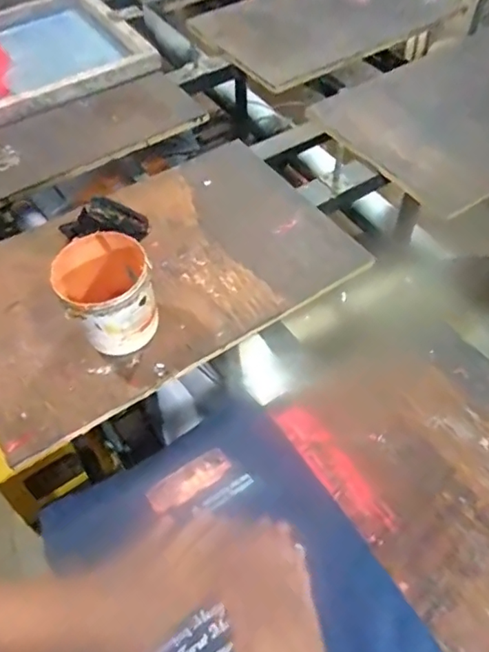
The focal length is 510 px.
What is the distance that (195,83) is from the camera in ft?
4.222

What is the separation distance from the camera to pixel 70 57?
1313 mm

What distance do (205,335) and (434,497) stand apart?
364mm

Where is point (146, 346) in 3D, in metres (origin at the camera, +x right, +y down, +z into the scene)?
(-0.141, 0.029, 0.734)

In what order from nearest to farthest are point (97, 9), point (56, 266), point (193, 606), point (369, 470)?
point (193, 606) < point (369, 470) < point (56, 266) < point (97, 9)

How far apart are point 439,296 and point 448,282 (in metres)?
0.049

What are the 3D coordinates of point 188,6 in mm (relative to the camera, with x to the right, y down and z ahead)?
(-169, -961, 1541)

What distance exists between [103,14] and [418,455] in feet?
4.364

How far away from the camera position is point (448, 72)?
102.8 cm

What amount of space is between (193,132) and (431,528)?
2.194 m

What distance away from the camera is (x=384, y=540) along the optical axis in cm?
57.0

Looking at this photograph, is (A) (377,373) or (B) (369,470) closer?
(B) (369,470)

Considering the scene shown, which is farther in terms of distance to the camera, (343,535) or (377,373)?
(377,373)

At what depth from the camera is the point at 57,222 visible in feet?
2.928

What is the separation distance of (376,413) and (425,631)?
0.243m

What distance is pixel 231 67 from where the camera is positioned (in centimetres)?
129.4

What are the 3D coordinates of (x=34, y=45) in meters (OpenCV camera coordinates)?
(-0.542, -0.723, 1.319)

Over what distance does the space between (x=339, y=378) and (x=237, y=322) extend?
168 millimetres

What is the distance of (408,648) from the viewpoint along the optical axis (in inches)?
20.06

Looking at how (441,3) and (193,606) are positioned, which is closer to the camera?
(193,606)

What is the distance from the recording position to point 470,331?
1.471 metres

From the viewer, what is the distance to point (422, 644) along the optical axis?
1.678 ft

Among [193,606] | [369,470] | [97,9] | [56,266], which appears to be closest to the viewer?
[193,606]
